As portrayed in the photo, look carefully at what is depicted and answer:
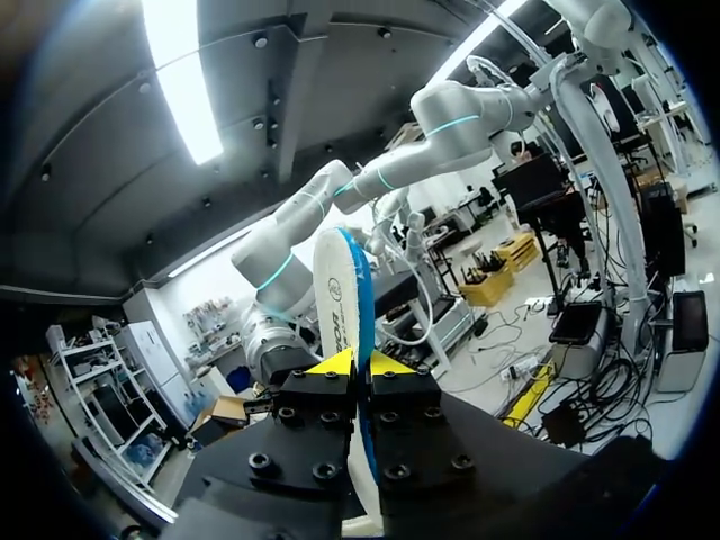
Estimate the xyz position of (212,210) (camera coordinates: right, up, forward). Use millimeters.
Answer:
(-2910, 1031, 3869)

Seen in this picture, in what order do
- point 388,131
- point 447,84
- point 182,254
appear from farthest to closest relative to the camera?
point 388,131
point 182,254
point 447,84

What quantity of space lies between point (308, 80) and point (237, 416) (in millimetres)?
3096

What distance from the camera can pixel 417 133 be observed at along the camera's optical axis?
4507mm

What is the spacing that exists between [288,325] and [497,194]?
21.594 ft

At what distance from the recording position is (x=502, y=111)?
0.414 metres

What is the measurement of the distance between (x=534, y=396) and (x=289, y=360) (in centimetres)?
116.8

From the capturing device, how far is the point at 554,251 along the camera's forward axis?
1.787 meters

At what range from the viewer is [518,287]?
6.225 ft

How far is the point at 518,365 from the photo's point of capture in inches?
41.57

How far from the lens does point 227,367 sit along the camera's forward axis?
3581mm

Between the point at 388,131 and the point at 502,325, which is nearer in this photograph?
the point at 502,325

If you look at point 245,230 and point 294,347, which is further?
point 245,230

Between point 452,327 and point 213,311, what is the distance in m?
4.389

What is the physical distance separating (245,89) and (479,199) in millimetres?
5835

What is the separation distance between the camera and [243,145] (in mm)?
3042

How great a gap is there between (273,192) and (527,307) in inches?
174.96

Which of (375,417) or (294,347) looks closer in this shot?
(375,417)

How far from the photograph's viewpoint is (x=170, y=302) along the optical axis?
12.063ft

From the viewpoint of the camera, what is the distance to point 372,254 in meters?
1.443

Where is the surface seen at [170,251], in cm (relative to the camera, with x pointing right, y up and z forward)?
(-371.8, 24.6, 350.4)

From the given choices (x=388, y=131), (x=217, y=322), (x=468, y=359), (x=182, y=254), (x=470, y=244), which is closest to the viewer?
(x=468, y=359)

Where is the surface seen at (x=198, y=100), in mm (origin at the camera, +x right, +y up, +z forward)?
(-1132, 1131, 1050)
